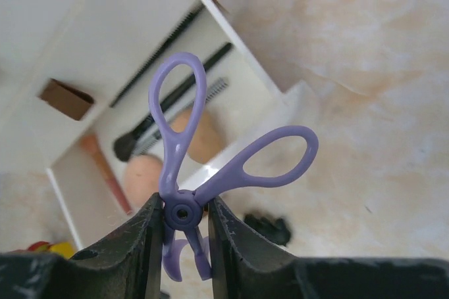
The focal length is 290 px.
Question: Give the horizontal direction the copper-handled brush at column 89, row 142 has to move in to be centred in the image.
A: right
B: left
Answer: A

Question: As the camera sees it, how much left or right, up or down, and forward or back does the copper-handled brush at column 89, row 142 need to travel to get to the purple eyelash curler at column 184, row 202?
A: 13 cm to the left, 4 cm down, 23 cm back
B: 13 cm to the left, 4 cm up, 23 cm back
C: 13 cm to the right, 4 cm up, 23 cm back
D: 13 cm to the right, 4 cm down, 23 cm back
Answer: D

